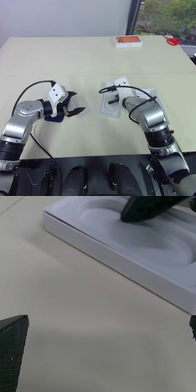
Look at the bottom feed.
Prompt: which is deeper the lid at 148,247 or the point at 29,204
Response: The more distant is the point at 29,204.

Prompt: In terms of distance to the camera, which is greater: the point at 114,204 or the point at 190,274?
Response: The point at 114,204 sits farther back.

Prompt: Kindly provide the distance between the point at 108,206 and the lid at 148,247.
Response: Looks like 7.0 cm.

